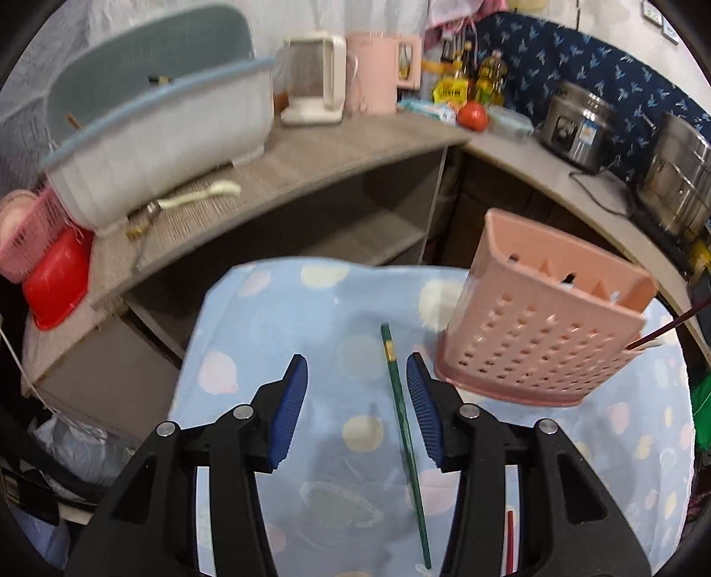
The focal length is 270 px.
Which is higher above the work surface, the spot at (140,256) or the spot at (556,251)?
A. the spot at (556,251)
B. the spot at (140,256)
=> A
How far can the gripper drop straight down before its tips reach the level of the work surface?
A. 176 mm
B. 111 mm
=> B
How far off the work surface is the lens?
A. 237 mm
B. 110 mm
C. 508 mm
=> A
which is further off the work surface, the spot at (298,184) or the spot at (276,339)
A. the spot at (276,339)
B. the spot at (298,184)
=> B
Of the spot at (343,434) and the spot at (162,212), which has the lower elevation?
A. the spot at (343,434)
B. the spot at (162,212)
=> A
